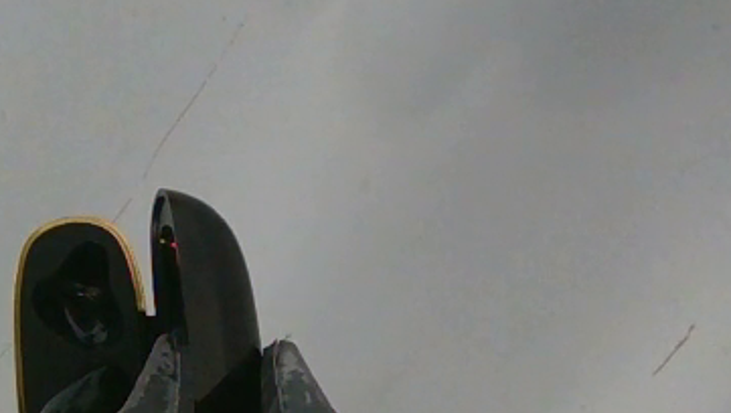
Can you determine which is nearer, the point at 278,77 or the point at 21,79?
the point at 21,79

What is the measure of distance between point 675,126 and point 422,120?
101 millimetres

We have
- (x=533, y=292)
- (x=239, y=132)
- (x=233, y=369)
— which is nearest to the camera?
(x=233, y=369)

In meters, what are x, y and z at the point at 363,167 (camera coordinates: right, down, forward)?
(-0.002, -0.014, 0.316)

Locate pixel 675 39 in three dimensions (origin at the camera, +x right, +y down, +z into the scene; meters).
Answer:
(0.115, -0.063, 0.352)

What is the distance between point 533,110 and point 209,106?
4.73 inches

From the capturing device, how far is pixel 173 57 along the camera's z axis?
0.296 m

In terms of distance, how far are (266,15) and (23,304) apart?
0.181 m

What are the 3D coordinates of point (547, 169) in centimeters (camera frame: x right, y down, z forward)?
(6.6, -1.3, 33.7)

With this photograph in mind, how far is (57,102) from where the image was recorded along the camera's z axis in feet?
0.933

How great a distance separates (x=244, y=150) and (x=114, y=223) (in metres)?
0.052

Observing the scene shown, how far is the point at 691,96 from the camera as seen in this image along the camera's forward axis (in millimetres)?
354

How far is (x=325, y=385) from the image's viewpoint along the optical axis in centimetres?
31.2

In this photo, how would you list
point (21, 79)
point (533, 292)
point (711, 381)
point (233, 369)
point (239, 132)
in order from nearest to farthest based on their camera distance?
point (233, 369) → point (21, 79) → point (239, 132) → point (533, 292) → point (711, 381)

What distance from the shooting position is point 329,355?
1.024 ft

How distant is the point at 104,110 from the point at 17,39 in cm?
3.7

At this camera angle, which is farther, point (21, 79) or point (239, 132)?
point (239, 132)

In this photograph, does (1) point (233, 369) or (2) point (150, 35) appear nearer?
(1) point (233, 369)

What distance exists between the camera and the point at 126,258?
0.153 m

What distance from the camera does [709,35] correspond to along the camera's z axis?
35.7 cm

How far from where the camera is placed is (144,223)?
11.52 inches

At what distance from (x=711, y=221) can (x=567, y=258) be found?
61 mm

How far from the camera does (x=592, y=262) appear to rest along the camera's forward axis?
34.3cm
